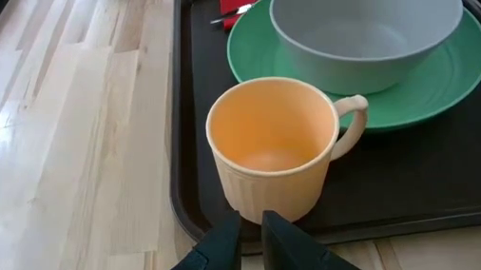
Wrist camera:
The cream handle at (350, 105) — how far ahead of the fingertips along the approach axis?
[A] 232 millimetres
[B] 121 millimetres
[B] 121 millimetres
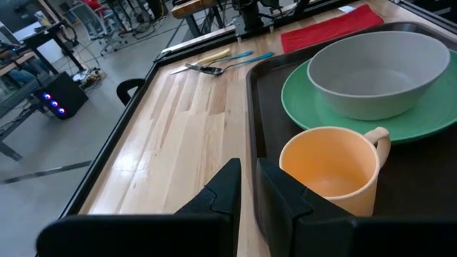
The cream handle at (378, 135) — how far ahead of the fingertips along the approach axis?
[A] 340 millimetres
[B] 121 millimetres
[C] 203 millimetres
[B] 121 millimetres
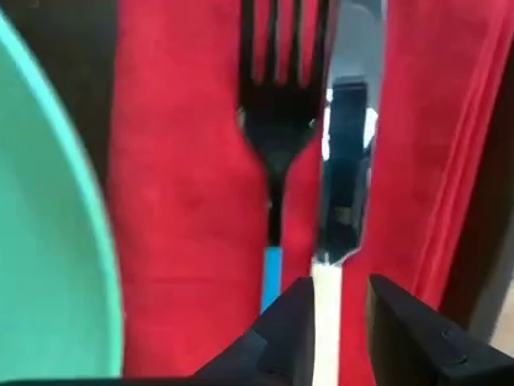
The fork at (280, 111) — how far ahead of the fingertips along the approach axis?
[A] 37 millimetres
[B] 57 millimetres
[A] 37 millimetres
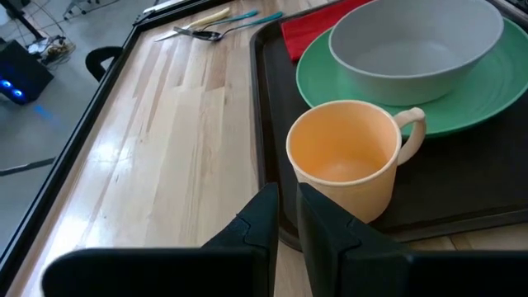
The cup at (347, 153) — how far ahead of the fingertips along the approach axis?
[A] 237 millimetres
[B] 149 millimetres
[B] 149 millimetres
